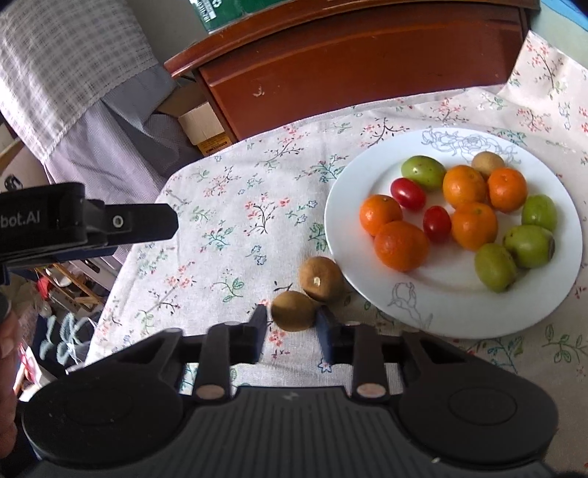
How far would I have to move to get from the brown fruit @ (x=319, y=274) to the white plate @ (x=441, y=298) in a straight line? Report lengths in millimeters. Digits only.
73

I'm curious how wide the brown fruit @ (x=319, y=274) is. Report lengths in millimeters. Digits only.
25

what depth is the kiwi @ (x=484, y=161) at
Report lengths in millimeters. Digits only.
159

Which one is farther, camera-wise: the white plate or the brown fruit @ (x=319, y=274)?
brown fruit

